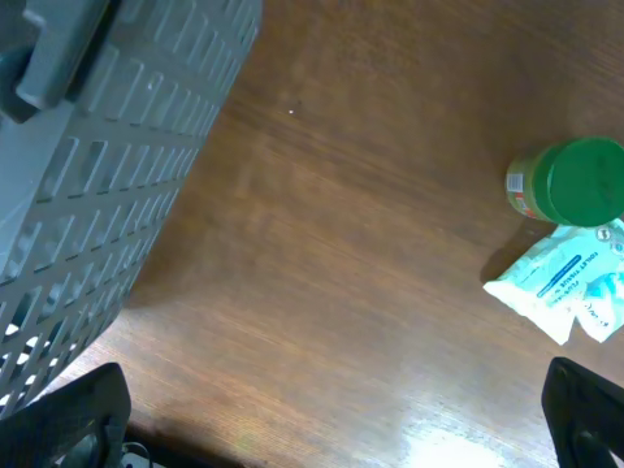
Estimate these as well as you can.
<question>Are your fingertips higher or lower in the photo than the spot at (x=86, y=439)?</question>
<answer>higher</answer>
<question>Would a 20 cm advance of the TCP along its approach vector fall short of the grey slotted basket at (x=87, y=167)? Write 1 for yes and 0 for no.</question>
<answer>0</answer>
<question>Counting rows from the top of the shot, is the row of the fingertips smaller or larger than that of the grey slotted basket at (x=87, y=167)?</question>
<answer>larger</answer>
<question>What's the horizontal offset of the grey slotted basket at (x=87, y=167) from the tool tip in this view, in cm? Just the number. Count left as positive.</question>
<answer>11</answer>
